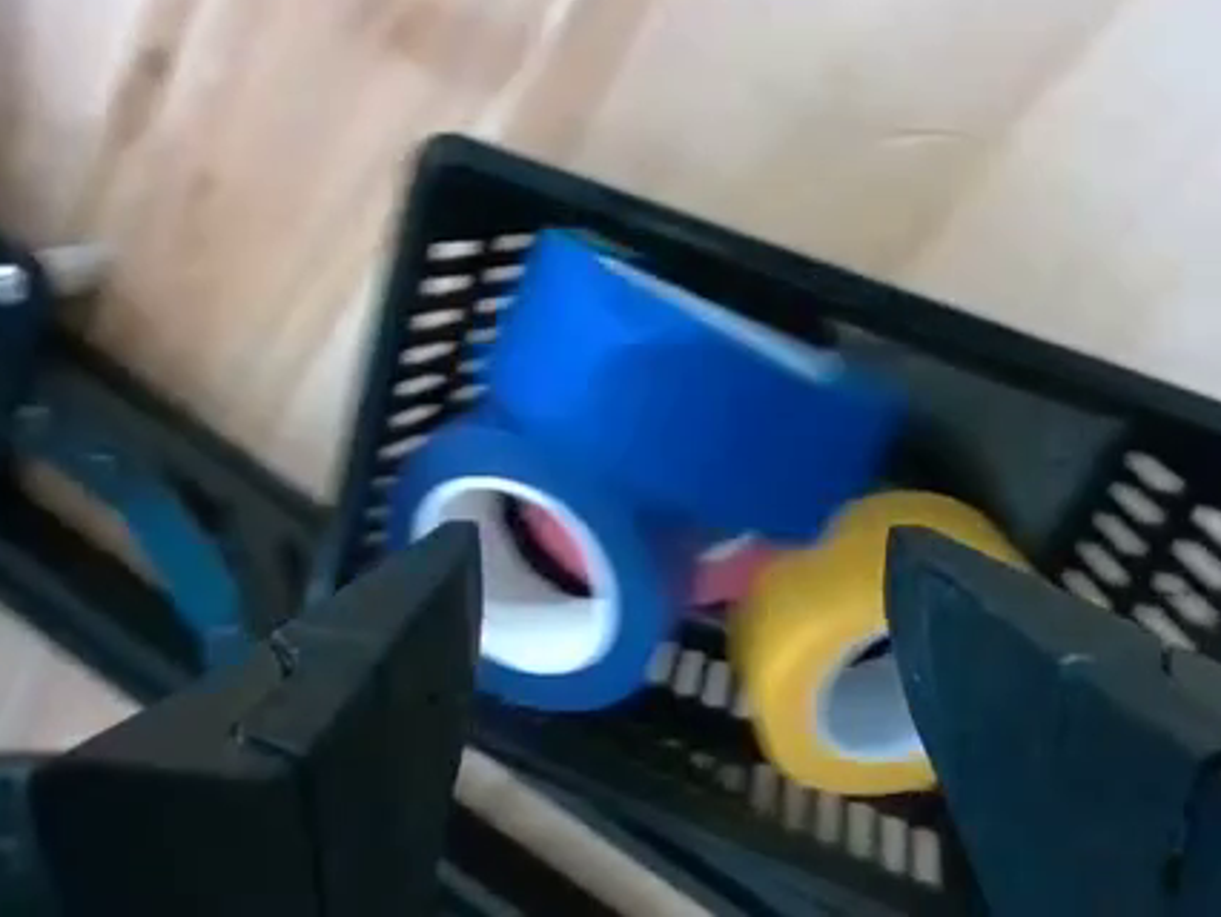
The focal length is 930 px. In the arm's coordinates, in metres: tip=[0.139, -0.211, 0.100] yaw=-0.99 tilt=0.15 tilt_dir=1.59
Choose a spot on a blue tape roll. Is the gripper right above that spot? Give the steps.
Blue tape roll: at (723, 416)
Where the gripper would land: (689, 484)
Offset right in the image ≈ 0.004 m
Offset up in the image ≈ 0.010 m
Image right, in the arm's axes = (cos(yaw), sin(yaw)) = (cos(-0.99), sin(-0.99)) = (0.549, -0.836)
Image up, in the arm's axes = (-sin(yaw), cos(yaw)) = (0.836, 0.549)
Move = offset right × image right + offset up × image up = 0.004 × (0.549, -0.836) + 0.010 × (0.836, 0.549) = (0.011, 0.002) m
New position = tip + move = (0.139, -0.211) + (0.011, 0.002) = (0.150, -0.209) m
Length of the move = √(0.011² + 0.002²) = 0.011 m
Lined up (within 0.02 m)? 0.011 < 0.02, so yes
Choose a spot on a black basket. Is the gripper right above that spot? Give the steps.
Black basket: at (1170, 502)
Where the gripper would land: (689, 484)
Offset right in the image ≈ 0.087 m
Offset up in the image ≈ -0.014 m
Image right, in the arm's axes = (cos(yaw), sin(yaw)) = (cos(-0.99), sin(-0.99)) = (0.549, -0.836)
Image up, in the arm's axes = (-sin(yaw), cos(yaw)) = (0.836, 0.549)
Move = offset right × image right + offset up × image up = 0.087 × (0.549, -0.836) + (-0.014) × (0.836, 0.549) = (0.036, -0.080) m
New position = tip + move = (0.139, -0.211) + (0.036, -0.080) = (0.175, -0.291) m
Length of the move = √(0.036² + (-0.080)²) = 0.088 m
Lined up (within 0.02 m)? 0.088 ≥ 0.02, so no
